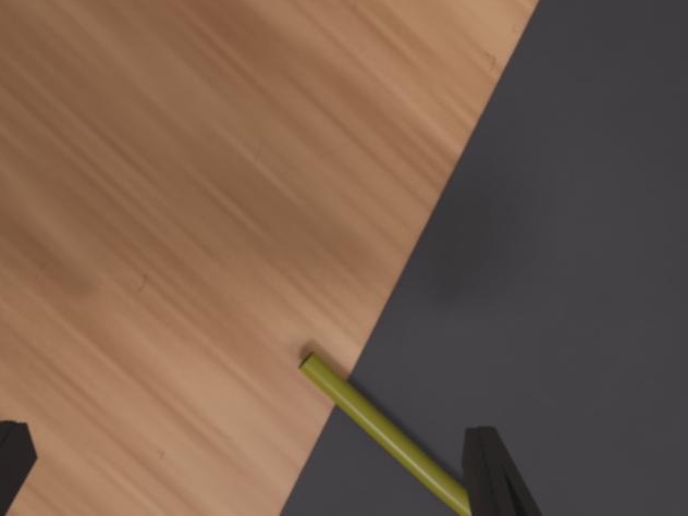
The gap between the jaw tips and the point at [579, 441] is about 9.4 cm.
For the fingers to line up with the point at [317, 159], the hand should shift 1.2 cm to the right.
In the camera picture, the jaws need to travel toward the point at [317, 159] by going up.
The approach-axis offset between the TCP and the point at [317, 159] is 6.1 cm.
